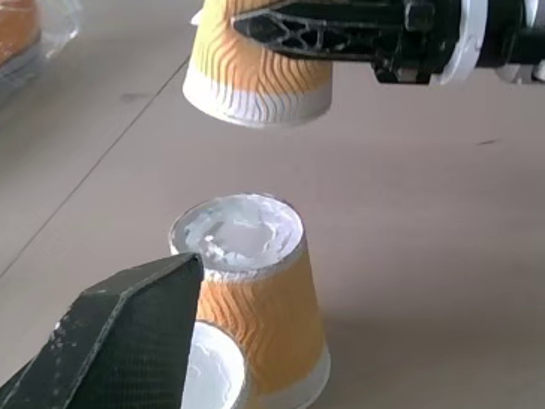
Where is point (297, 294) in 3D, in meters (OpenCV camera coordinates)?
(0.010, 0.037, 0.241)

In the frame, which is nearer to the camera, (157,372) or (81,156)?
(157,372)

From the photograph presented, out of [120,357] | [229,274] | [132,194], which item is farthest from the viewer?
[132,194]

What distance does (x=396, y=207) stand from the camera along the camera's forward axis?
38.2cm

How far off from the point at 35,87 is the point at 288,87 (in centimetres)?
35.2

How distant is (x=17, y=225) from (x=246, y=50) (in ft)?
0.713

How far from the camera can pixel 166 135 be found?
47.3 centimetres

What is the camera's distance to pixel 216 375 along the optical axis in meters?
0.187

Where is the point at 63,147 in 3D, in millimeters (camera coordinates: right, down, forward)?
(-153, -42, 465)

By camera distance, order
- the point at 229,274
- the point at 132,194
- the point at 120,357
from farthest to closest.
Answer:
the point at 132,194, the point at 229,274, the point at 120,357

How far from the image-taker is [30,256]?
0.368m

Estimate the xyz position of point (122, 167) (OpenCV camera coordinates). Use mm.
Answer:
(-105, -26, 441)

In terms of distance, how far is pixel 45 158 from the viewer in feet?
1.490

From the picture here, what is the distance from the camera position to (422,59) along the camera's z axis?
250 mm

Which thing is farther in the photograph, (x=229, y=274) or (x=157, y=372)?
(x=229, y=274)

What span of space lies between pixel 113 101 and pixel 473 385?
380 millimetres

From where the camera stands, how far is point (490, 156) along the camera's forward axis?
1.387ft

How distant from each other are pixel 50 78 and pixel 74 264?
0.257m

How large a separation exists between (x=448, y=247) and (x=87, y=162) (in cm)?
26.3

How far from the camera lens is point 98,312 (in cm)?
7.3

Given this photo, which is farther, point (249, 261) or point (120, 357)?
point (249, 261)

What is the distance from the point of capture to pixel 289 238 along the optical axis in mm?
235

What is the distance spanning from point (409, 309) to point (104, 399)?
0.262m
